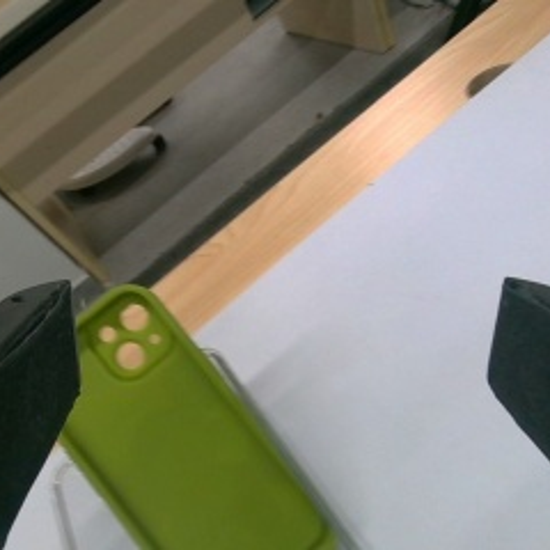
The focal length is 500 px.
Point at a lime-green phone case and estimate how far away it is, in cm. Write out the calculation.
Position in the image: (163, 438)
Edges: (111, 505), (242, 404)
Span in the image = √((242 − 111)² + (505 − 404)²) = 165 px
Actual span ≈ 7.4 cm
Distance = focal length × actual span ÷ span in the image = 500 × 7.4 ÷ 165 = 22.4 cm
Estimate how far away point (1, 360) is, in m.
0.07
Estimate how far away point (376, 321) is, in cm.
29.0
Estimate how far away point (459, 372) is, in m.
0.25
